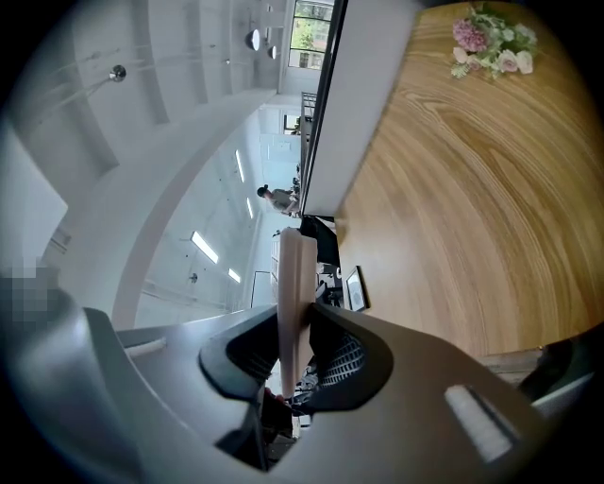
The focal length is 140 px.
What's the spatial distance between the point at [243, 157] and the calculator at [294, 284] in m? A rough figure will do.
Answer: 6.3
I want to know how far the point at [361, 204] is from the camera. Measure in m. A rough figure will do.
Answer: 0.7
Give me the range from the camera to the point at [243, 157]. Measure in m. A rough figure will do.
Answer: 5.0
